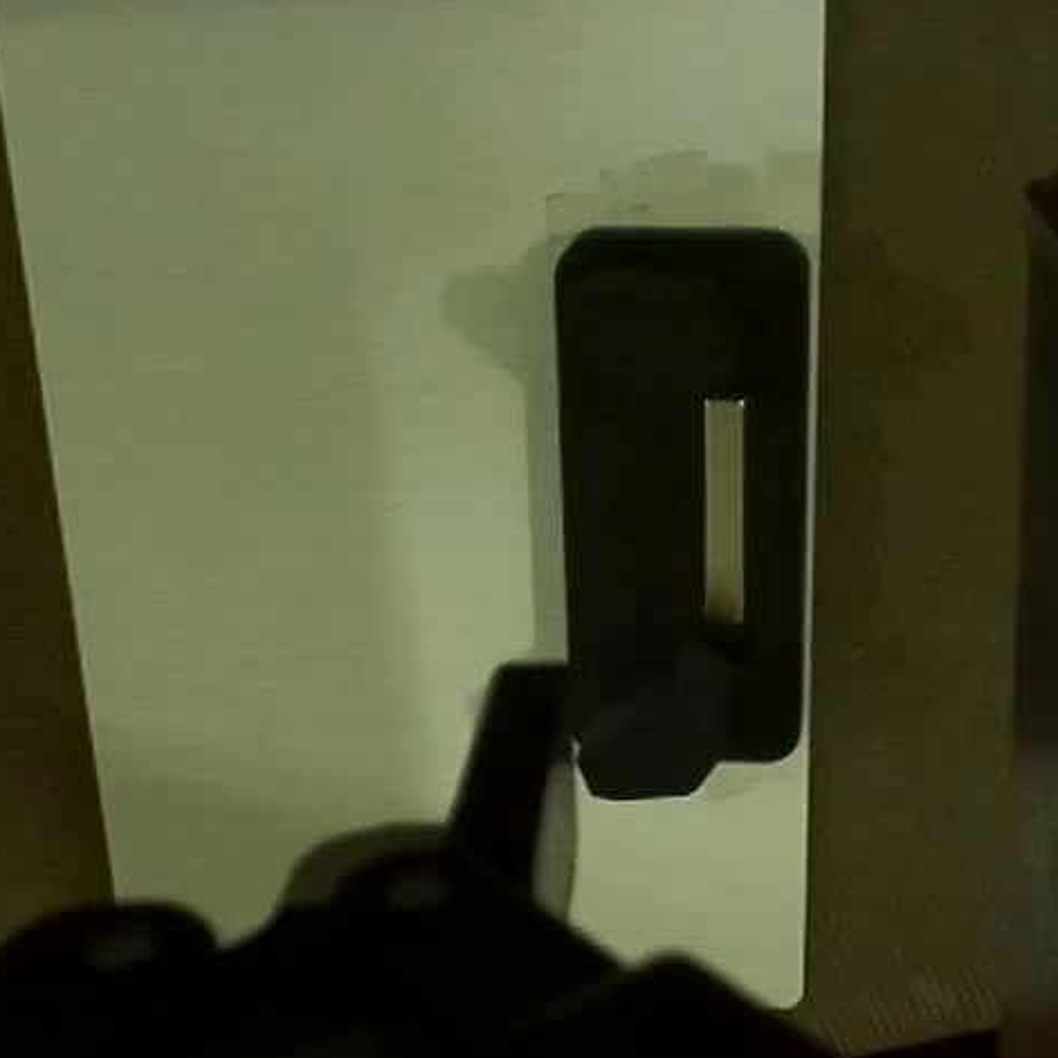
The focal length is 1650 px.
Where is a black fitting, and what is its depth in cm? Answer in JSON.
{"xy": [639, 344], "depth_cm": 38.1}
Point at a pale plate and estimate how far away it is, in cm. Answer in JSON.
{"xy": [281, 254], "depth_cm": 39.8}
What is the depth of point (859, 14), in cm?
37.3
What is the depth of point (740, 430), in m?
0.393
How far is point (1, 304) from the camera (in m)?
0.416
